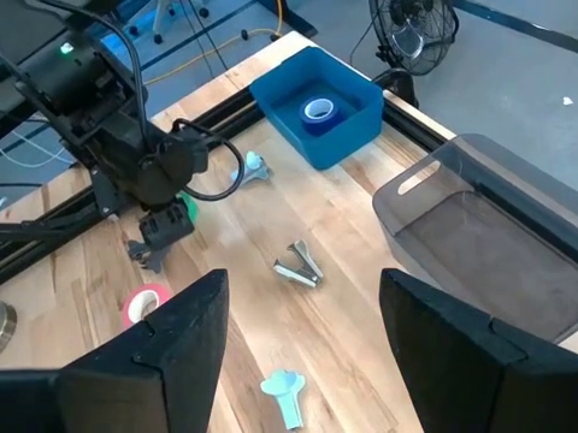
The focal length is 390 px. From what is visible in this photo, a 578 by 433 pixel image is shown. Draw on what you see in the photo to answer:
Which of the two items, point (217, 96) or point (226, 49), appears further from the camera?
point (226, 49)

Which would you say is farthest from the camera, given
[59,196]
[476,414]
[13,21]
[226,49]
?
[226,49]

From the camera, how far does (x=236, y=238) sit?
0.522 meters

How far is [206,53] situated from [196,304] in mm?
2841

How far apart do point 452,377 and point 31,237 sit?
656 mm

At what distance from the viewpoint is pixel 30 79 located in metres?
0.311

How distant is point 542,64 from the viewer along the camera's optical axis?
5.611 ft

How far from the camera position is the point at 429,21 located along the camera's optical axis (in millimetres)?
1739

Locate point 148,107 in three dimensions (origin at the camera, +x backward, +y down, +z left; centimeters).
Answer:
(-245.2, -69.2, 89.2)

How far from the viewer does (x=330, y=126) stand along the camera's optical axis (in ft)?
1.910

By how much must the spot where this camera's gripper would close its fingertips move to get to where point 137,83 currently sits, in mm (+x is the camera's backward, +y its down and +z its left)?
(-237, -139, 142)

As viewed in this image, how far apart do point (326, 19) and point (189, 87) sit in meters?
0.930

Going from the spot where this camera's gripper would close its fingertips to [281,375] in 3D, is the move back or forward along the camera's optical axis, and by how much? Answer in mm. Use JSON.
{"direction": "forward", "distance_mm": 268}

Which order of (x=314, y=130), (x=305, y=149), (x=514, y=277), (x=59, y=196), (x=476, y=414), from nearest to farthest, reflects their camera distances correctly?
(x=476, y=414) → (x=514, y=277) → (x=305, y=149) → (x=314, y=130) → (x=59, y=196)

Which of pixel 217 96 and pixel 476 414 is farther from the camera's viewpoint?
pixel 217 96

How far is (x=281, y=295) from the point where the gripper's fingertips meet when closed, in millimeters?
355

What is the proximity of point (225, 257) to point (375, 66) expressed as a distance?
5.691 feet

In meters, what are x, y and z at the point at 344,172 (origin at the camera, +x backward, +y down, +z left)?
(-0.537, -0.060, -0.075)

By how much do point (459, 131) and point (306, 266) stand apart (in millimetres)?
1407

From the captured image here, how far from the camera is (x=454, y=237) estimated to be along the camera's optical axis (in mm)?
438

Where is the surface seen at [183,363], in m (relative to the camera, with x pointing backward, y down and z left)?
(-0.068, 0.026, 0.019)

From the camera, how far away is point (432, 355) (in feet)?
0.261

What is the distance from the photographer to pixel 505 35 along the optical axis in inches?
74.19

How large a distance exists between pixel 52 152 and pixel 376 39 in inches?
82.46

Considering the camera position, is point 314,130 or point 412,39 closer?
point 314,130

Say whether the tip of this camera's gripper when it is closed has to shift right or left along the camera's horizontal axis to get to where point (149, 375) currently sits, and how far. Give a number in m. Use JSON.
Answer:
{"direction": "left", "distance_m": 0.026}

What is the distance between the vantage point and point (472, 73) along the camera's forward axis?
5.897 feet
